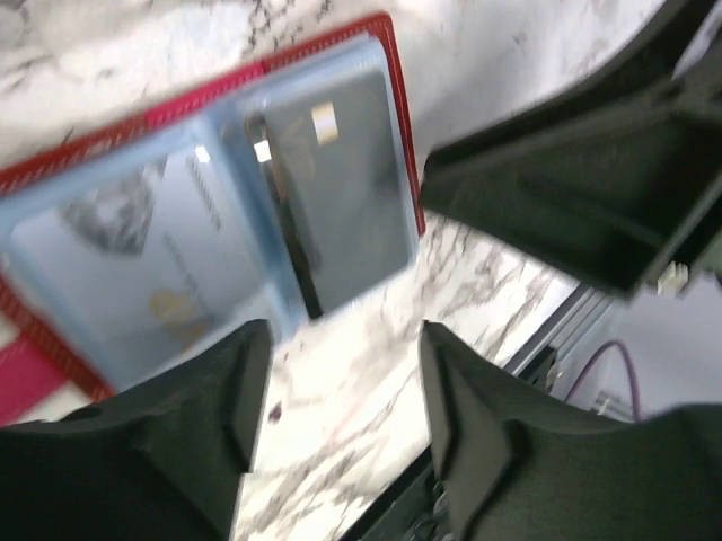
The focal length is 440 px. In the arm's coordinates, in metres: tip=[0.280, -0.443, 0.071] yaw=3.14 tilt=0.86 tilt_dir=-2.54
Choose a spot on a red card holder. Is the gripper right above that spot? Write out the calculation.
Red card holder: at (20, 175)
Spot straight below the gripper: (285, 297)
Offset right in the picture: about -0.069 m
Offset up in the picture: about 0.056 m
Picture right, in the arm's axes = (cos(yaw), sin(yaw)) = (cos(3.14), sin(3.14)) = (-1.000, 0.002)
Picture up, in the arm's axes = (-sin(yaw), cos(yaw)) = (-0.002, -1.000)
Move = offset right * picture right + offset up * picture up = -0.069 * (-1.000, 0.002) + 0.056 * (-0.002, -1.000) = (0.069, -0.056) m
Target = tip + move = (0.280, -0.443) + (0.069, -0.056) = (0.349, -0.499) m
Length of the move = sqrt(0.069^2 + (-0.056)^2) = 0.089 m
Lined up (within 0.02 m)? 0.089 >= 0.02, so no
